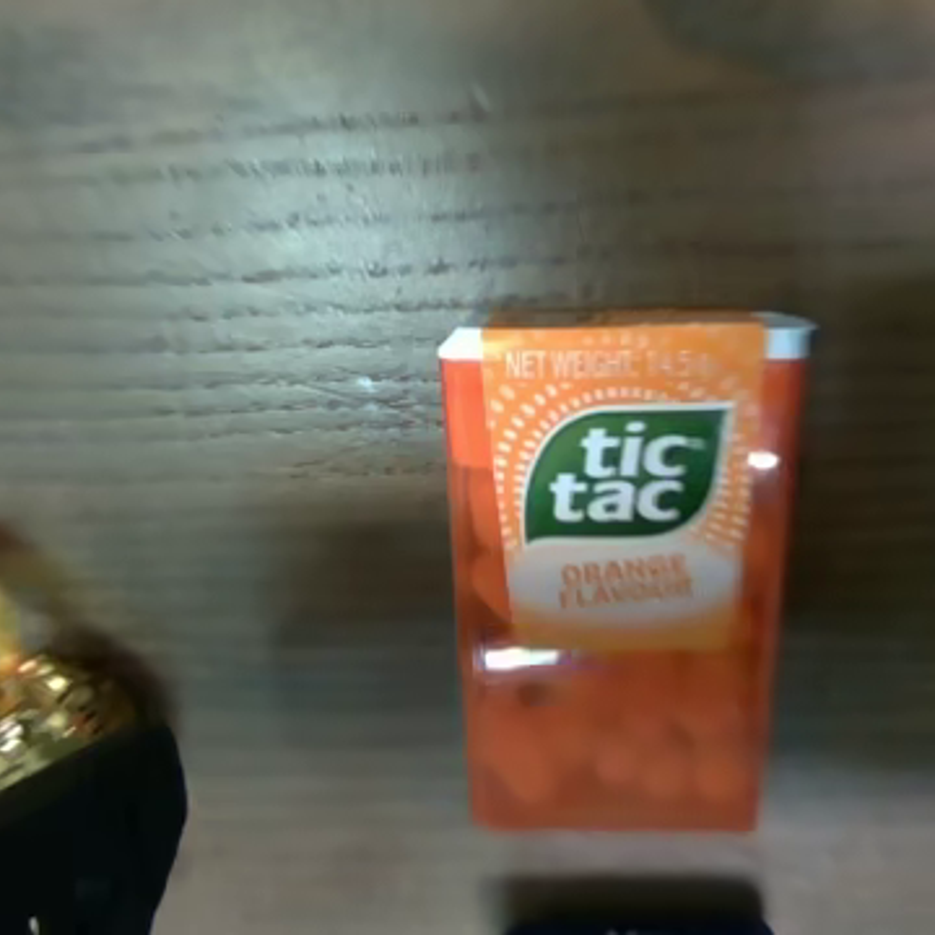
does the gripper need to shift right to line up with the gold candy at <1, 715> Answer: No.
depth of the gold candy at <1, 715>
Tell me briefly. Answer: Somewhere near 10.5 centimetres.
